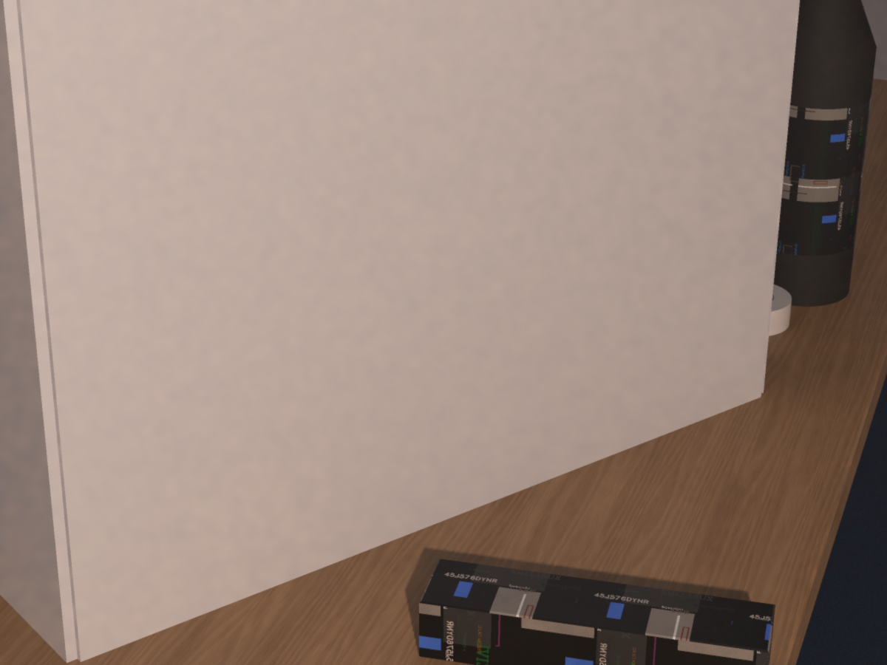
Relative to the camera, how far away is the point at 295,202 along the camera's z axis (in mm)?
913

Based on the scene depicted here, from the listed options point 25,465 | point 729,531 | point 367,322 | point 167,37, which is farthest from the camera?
point 729,531

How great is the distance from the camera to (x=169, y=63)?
841 millimetres

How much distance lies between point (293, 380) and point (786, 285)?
0.50m

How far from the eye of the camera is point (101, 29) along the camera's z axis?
81.4 centimetres

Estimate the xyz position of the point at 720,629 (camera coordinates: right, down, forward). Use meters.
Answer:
(0.136, 0.146, 0.902)

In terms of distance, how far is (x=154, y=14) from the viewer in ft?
2.71

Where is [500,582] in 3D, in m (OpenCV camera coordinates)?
(0.029, 0.128, 0.938)

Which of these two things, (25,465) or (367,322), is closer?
(25,465)

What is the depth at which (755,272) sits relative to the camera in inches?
45.45

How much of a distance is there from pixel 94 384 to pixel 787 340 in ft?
1.88

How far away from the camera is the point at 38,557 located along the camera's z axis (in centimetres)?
92.3

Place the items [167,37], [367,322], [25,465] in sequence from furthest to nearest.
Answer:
[367,322] > [25,465] > [167,37]

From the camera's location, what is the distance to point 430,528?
1050 mm

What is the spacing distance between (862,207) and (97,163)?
846 mm

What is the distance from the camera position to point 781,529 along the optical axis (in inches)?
41.45

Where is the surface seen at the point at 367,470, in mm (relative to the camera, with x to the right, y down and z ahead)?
(-42, 76, 1007)

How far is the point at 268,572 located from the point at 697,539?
0.24m

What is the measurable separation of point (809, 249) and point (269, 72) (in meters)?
0.56

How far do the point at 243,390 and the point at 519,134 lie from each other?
0.672 feet

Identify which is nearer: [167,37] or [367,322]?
[167,37]

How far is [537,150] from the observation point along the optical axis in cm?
100.2
